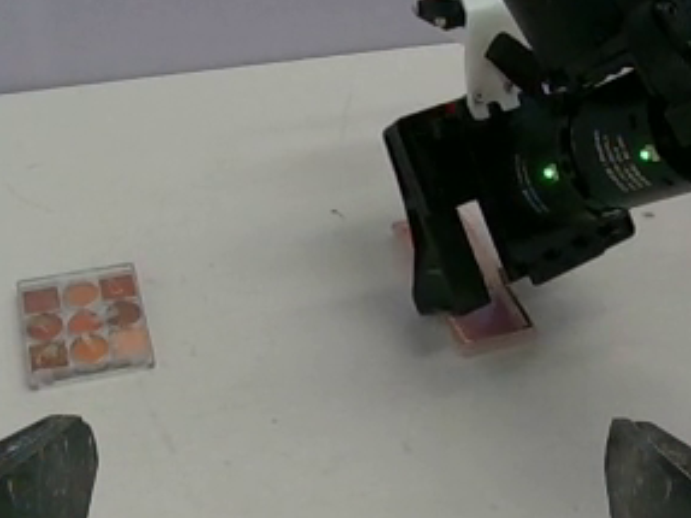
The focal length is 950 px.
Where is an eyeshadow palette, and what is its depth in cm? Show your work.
Position in the image: (78, 319)
Opposite edges: (22, 336), (143, 314)
Span in the image = √((143 − 22)² + (336 − 314)²) = 123 px
Actual span ≈ 6.5 cm
Depth = focal length × actual span / span in the image = 950 × 6.5 / 123 = 50.2 cm
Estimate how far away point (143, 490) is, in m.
0.455
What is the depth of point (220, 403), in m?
0.492
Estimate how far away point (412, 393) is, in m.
0.507
